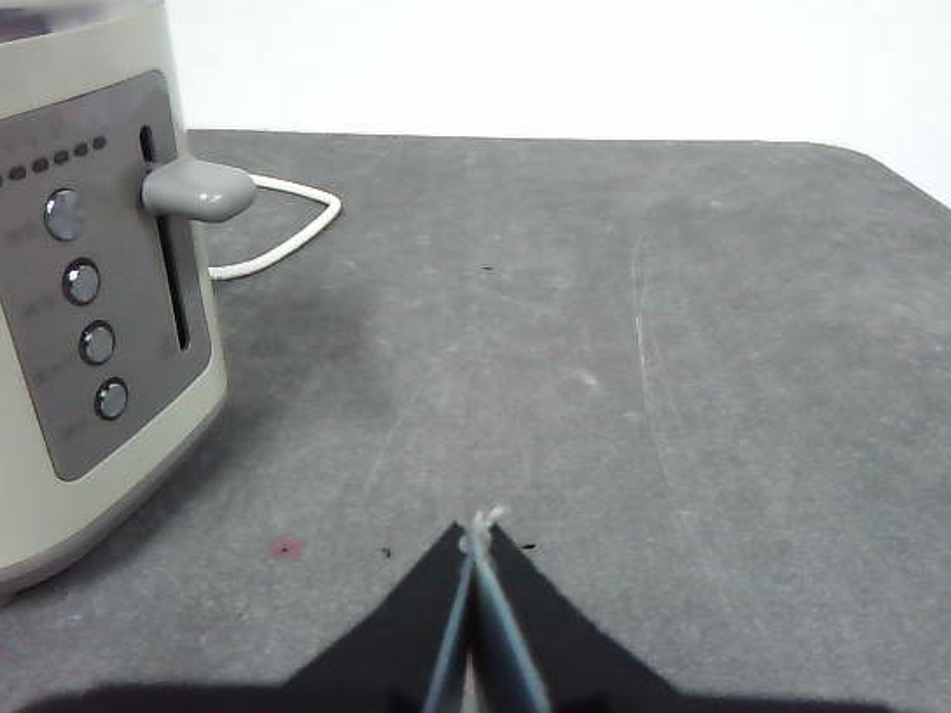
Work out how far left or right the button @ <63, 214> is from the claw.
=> 11.7 cm left
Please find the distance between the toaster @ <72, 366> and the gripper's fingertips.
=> Around 16.2 cm
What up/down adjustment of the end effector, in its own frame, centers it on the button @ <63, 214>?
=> 3.7 cm up
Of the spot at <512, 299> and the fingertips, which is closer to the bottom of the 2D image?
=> The fingertips
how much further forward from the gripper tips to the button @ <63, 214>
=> Around 10.7 cm
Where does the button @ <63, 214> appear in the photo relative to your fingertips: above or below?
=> Above
